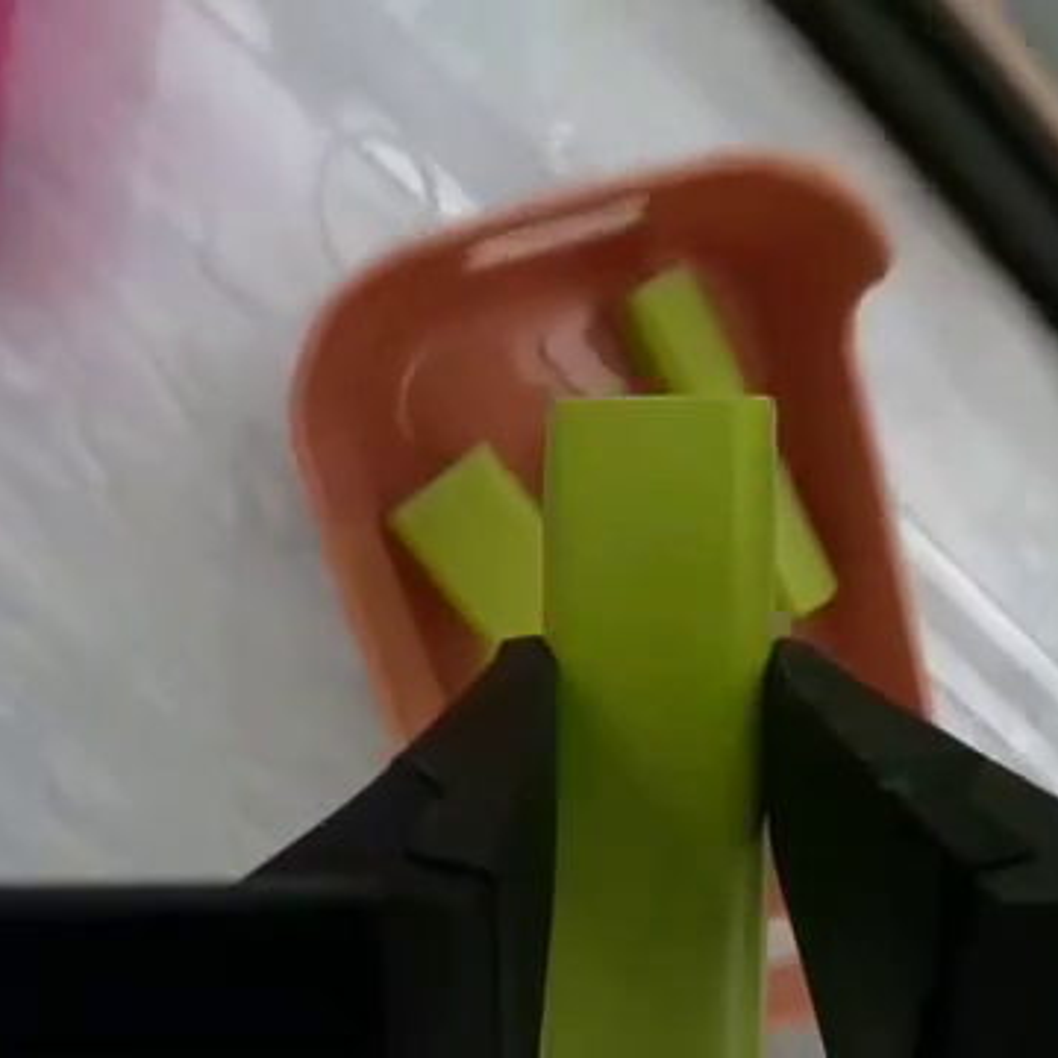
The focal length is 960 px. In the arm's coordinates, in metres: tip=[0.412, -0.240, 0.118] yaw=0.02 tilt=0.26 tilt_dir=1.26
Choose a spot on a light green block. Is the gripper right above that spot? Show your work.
Light green block: at (656, 677)
Going straight down, the gripper lands at: (647, 694)
Offset right in the image ~ -0.002 m
Offset up in the image ~ 0.006 m
Image right, in the arm's axes = (cos(yaw), sin(yaw)) = (cos(0.02), sin(0.02)) = (1.000, 0.020)
Image up, in the arm's axes = (-sin(yaw), cos(yaw)) = (-0.020, 1.000)
Move = offset right * image right + offset up * image up = -0.002 * (1.000, 0.020) + 0.006 * (-0.020, 1.000) = (-0.002, 0.006) m
Goal = tip + move = (0.412, -0.240) + (-0.002, 0.006) = (0.410, -0.234) m
Distance to move = sqrt((-0.002)**2 + 0.006**2) = 0.006 m
Lined up (within 0.02 m)? 0.006 < 0.02, so yes
